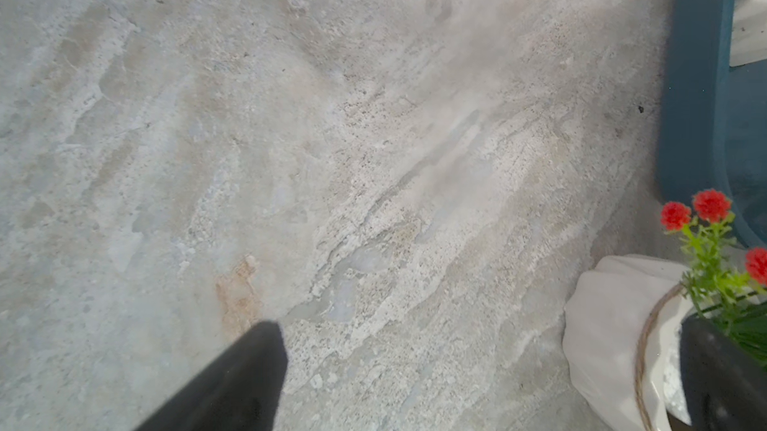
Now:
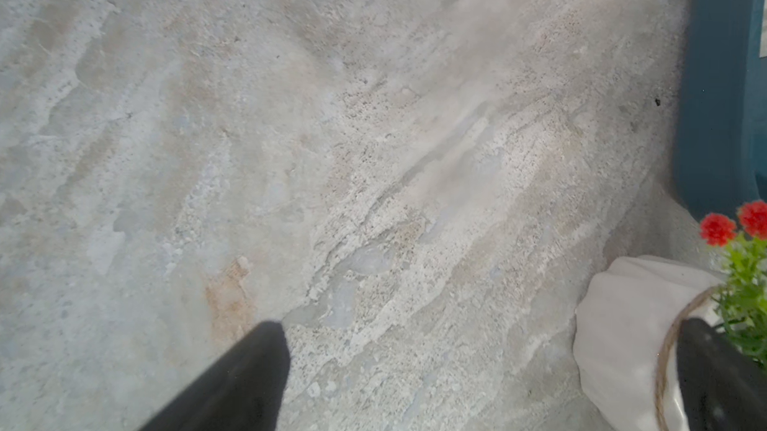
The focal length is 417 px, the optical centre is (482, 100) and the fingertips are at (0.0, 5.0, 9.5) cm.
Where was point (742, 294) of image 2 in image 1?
[703, 276]
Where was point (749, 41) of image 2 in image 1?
[720, 51]
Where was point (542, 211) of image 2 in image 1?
[532, 213]
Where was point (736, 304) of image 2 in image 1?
[700, 286]
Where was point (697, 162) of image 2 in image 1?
[676, 165]
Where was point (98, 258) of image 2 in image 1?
[118, 257]
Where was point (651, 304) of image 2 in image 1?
[632, 296]
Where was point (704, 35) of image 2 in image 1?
[682, 46]
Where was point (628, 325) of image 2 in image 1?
[612, 317]
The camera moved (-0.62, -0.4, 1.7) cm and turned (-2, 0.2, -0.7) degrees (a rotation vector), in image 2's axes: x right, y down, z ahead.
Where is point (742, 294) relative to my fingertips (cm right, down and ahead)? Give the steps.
In image 1: (703, 276)
Lens distortion: small
With the camera's turn undone = (703, 276) rotated by (2, -0.2, 0.7) degrees = (696, 261)
Shift in x = 696 - 742 = -46 px
Pixels from centre = 696 - 482 = 214 px
Depth = (focal length × move right - pixels from centre × move ahead) / shift = (417 × (-0.62) - 214 × 1.7) / (-46) = (-258.54 - 363.8) / (-46) = -622.34 / (-46) = 13.5 cm
Right of the camera ≈ 8.4 cm
Down from the camera ≈ 5.9 cm
Offset = (right, down, depth) - fingertips = (8.4, 5.9, 13.5) - (0.0, 5.0, 9.5) = (8.4, 0.9, 4.0) cm
Would the fingertips close on that exact spot? no
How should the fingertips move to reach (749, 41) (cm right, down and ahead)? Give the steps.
In image 1: (720, 51)
Lens distortion: small
With the camera's turn undone = (720, 51) rotated by (2, -0.2, 0.7) degrees = (720, 39)
Shift in x = 720 - 749 = -29 px
Pixels from centre = 720 - 482 = 238 px
Depth = (focal length × move right - pixels from centre × move ahead) / shift = (417 × (-0.62) - 238 × 1.7) / (-29) = (-258.54 - 404.6) / (-29) = -663.14 / (-29) = 22.9 cm
Right of the camera ≈ 14.7 cm
Down from the camera ≈ -3.0 cm
Offset = (right, down, depth) - fingertips = (14.7, -3.0, 22.9) - (0.0, 5.0, 9.5) = (14.7, -8.0, 13.4) cm
Would the fingertips close on that exact spot? no
